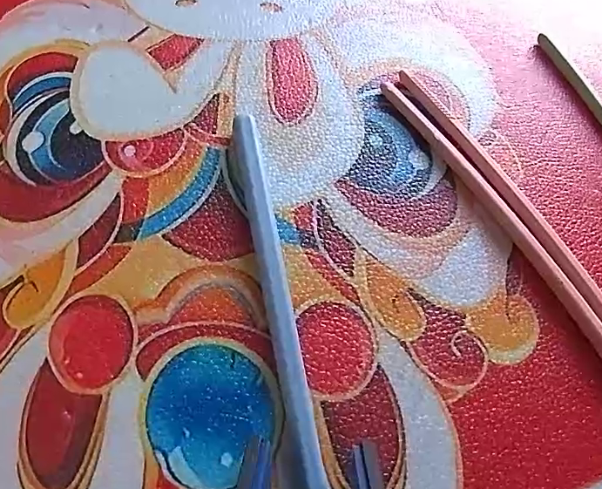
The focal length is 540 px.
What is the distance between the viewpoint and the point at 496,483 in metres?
0.128

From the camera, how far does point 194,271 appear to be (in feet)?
0.481

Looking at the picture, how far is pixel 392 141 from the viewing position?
182mm

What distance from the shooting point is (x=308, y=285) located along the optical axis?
150mm

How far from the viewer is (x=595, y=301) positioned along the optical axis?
15.7cm

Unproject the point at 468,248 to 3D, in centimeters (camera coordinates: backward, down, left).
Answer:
(-16.5, 0.1, -5.3)

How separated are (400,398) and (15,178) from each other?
13.5cm

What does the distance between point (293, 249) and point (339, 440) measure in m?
0.055

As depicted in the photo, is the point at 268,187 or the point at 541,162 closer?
the point at 268,187

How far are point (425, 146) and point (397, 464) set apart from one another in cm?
10.8

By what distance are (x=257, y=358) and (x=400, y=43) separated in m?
0.147

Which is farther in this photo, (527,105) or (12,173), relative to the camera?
(527,105)

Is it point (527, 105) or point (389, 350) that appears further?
point (527, 105)

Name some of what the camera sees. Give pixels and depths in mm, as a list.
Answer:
- blue stick (266, 261): 150 mm

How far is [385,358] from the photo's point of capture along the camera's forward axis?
0.142 metres

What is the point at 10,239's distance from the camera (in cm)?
14.3

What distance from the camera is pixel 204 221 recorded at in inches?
6.09

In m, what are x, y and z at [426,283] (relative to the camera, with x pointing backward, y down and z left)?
(-0.156, 0.011, -0.037)
